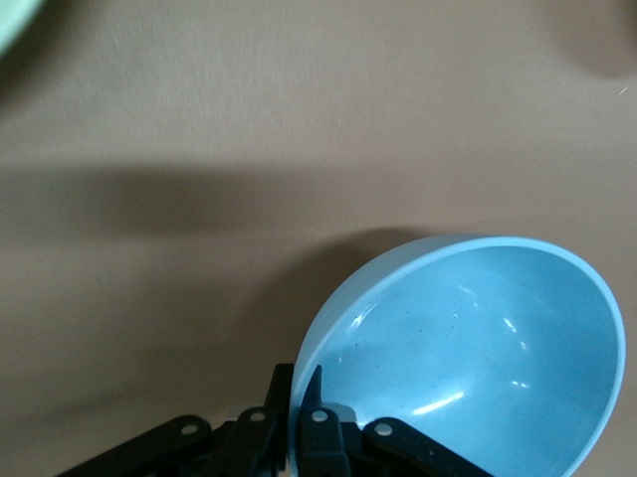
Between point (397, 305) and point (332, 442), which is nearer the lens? Point (332, 442)
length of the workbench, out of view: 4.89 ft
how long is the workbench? 4.89 ft
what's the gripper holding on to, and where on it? the gripper has the blue bowl by the left side of its rim.
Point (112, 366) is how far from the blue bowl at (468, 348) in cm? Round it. 16cm
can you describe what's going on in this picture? a black gripper is pinching the rim of a shiny light blue bowl, which is tilted so its inside shows. behind it is a plain beige-grey surface with soft dark shadows across it. a bit of something pale green pokes in at the top left corner.
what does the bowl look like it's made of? shiny plastic, by the look of it
